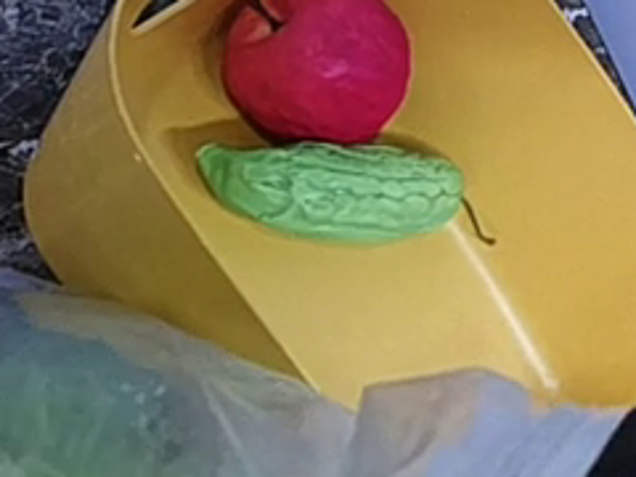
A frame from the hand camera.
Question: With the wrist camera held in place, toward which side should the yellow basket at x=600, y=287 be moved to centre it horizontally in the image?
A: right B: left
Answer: B

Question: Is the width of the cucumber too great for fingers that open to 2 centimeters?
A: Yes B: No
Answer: A

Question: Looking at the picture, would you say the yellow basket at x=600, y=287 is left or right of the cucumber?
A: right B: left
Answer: A

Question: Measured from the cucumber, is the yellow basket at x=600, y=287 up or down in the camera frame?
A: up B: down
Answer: B

